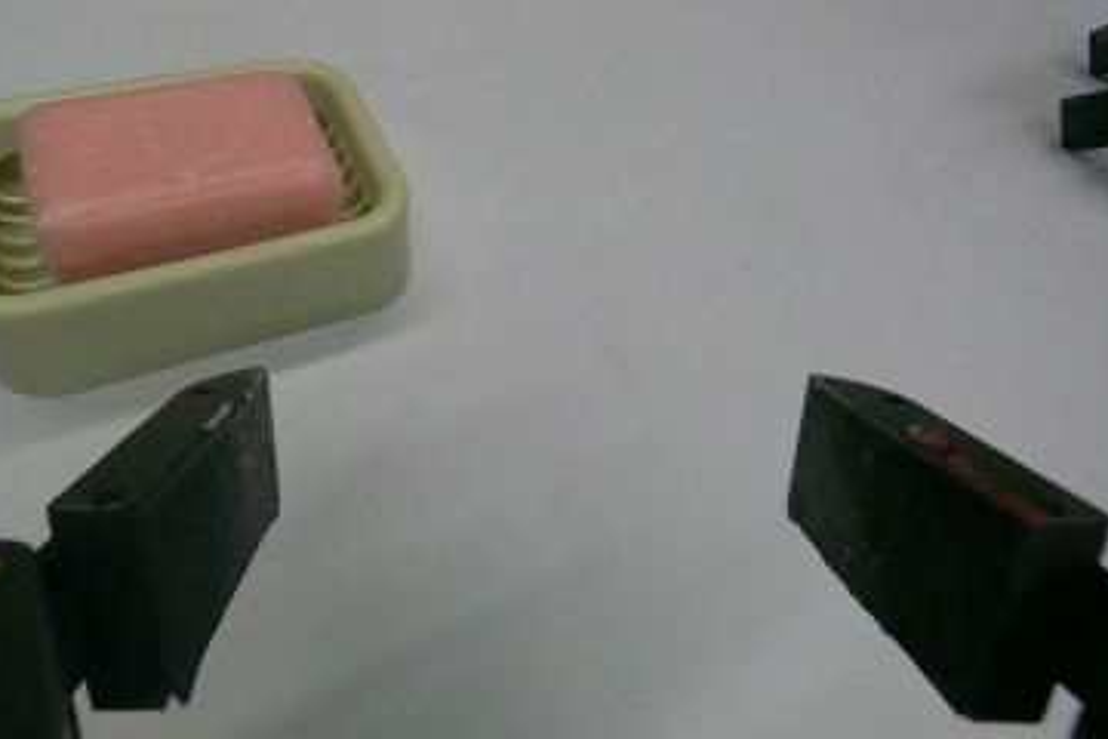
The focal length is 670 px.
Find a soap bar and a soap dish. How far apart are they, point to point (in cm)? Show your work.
Soap bar: pixel (180, 170), depth ≈ 17.0 cm
Soap dish: pixel (63, 337), depth ≈ 16.5 cm
Difference across the image ≈ 5.1 cm
Depth difference = 17.0 - 16.5 = 0.5 cm
Total distance = √(difference across the image² + depth difference²) = √(5.1² + 0.5²) = 5.1 cm
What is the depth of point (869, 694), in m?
0.16
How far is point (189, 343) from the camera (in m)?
0.18
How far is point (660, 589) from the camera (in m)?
0.17
